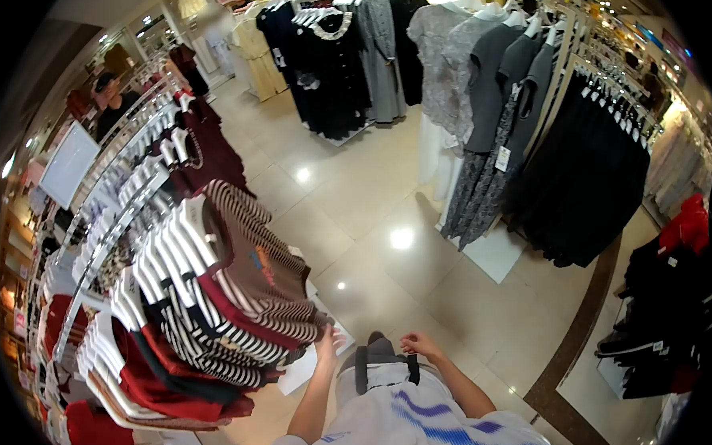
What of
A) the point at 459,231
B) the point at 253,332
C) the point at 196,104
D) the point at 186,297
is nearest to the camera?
the point at 186,297

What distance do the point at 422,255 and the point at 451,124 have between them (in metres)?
0.857

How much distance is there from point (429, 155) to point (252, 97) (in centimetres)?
301.9

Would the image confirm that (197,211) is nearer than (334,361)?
Yes

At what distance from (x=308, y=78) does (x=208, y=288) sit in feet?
6.028

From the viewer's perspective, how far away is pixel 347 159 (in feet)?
7.253

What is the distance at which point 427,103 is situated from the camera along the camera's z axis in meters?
1.133

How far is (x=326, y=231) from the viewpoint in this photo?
1870 millimetres

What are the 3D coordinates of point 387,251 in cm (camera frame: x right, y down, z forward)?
(21.6, 19.8, 166.8)

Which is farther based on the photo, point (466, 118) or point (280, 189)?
point (280, 189)

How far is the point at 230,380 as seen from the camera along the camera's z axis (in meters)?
0.407

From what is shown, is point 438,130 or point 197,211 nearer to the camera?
point 197,211

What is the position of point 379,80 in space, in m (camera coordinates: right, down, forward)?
(0.205, -1.234, 1.868)

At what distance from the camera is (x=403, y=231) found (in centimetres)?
174.8

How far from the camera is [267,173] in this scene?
7.722 feet

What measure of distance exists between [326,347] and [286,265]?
35.7 centimetres

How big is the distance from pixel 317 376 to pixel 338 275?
3.873 feet

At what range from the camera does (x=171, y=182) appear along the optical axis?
543 mm

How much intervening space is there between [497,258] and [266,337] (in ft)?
5.150

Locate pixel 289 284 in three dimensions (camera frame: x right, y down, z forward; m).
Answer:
(-0.215, 0.201, 0.761)

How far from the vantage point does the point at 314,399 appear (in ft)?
1.417

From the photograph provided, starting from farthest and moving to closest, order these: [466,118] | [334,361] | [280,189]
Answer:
[280,189], [466,118], [334,361]

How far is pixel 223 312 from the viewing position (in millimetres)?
358
